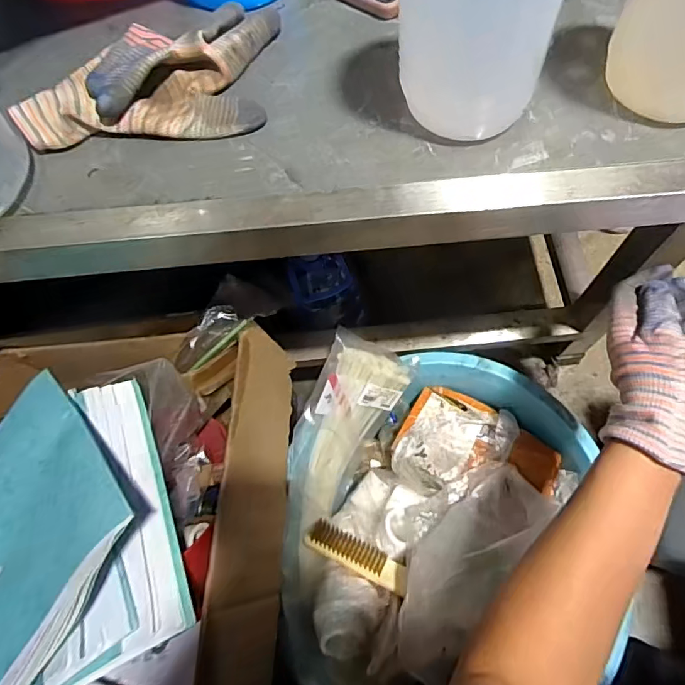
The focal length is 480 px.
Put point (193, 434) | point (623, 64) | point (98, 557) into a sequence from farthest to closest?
point (193, 434), point (98, 557), point (623, 64)

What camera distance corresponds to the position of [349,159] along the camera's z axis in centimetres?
29.6

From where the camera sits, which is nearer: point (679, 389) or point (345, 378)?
point (679, 389)

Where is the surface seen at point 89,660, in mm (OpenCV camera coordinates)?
(-157, 197, 362)

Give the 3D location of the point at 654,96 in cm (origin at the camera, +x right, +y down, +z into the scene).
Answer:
(20.2, -15.9, 26.7)

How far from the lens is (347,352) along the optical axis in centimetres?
53.8

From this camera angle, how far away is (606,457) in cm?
33.5

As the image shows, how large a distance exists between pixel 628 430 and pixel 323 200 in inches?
10.32

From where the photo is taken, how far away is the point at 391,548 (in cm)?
52.6

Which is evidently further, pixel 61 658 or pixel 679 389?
pixel 61 658

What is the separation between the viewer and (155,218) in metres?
0.29

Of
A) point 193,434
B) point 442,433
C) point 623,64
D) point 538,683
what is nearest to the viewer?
point 623,64

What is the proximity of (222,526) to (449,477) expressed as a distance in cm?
25.6

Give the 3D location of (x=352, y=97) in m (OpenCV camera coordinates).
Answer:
(0.007, -0.171, 0.309)

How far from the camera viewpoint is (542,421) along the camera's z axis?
0.55 m

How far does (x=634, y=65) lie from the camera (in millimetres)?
265

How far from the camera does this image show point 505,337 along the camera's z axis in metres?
0.58

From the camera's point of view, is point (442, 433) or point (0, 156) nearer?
point (0, 156)

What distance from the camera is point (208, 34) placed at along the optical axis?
31.4 cm

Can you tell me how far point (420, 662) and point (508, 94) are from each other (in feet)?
1.51

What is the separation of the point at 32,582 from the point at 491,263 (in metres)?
0.63

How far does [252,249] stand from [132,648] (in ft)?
0.91

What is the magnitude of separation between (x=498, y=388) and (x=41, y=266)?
456 mm
